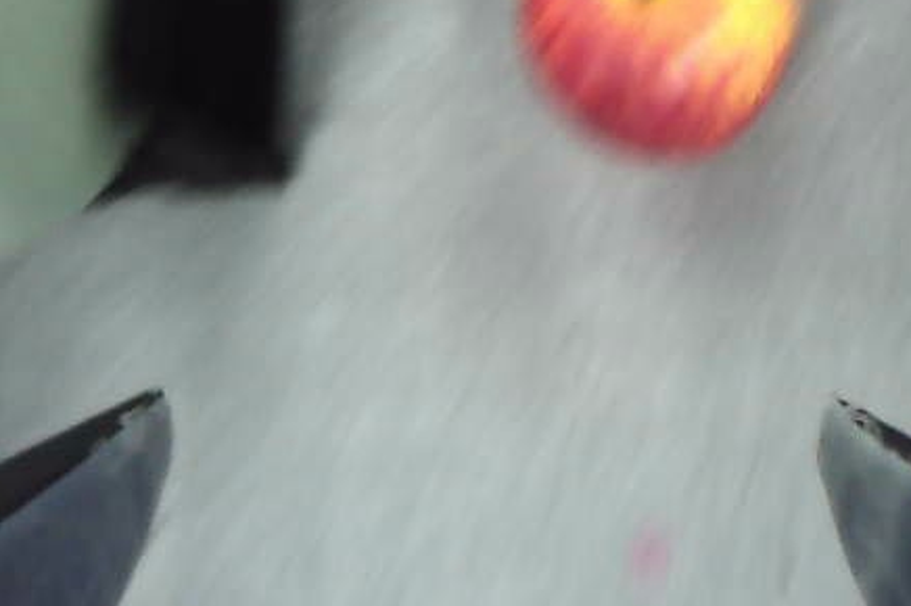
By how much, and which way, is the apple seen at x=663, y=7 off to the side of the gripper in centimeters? right by 3.6 cm
